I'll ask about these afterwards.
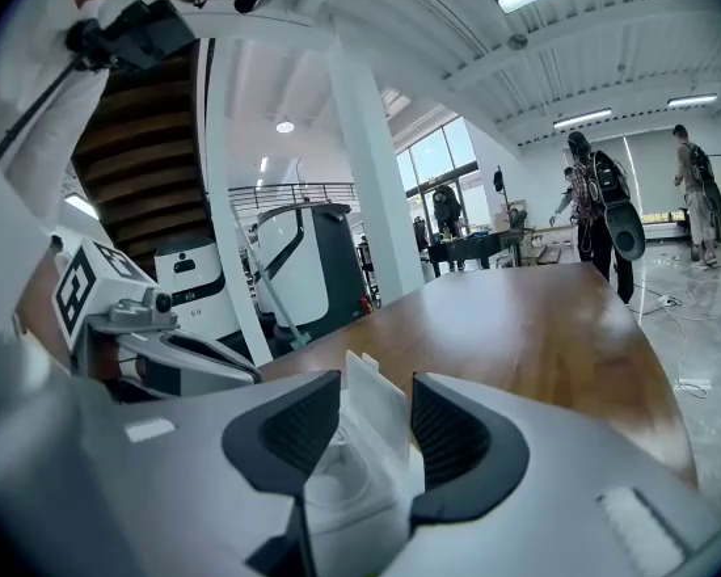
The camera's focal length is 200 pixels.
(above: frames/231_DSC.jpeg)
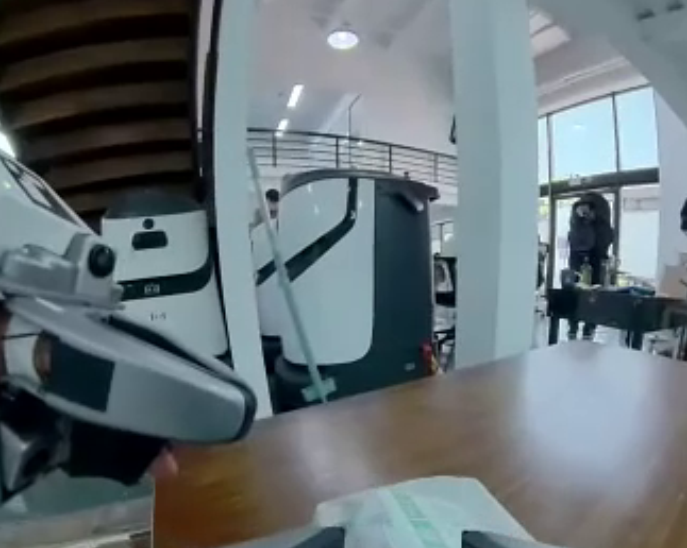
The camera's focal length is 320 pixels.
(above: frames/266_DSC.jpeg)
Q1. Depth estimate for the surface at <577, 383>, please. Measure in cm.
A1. 43 cm

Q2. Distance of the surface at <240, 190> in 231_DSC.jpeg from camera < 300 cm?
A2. no

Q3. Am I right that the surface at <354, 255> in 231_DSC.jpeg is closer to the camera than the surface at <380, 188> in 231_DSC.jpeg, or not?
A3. no

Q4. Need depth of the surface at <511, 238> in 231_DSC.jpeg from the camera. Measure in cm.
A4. 149 cm

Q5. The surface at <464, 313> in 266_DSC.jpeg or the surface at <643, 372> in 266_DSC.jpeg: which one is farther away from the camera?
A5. the surface at <464, 313> in 266_DSC.jpeg

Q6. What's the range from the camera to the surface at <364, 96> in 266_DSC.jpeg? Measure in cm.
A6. 672 cm

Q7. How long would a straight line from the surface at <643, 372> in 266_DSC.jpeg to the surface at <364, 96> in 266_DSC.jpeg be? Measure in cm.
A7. 737 cm

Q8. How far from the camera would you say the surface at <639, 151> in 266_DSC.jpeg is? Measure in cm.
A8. 453 cm

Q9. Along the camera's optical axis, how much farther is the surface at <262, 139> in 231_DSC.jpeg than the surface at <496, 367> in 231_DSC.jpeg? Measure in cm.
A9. 472 cm

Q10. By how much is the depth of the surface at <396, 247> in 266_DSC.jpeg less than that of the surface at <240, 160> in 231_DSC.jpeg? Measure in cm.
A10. 354 cm

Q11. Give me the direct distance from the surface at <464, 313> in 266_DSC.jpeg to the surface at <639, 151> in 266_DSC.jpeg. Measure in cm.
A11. 634 cm

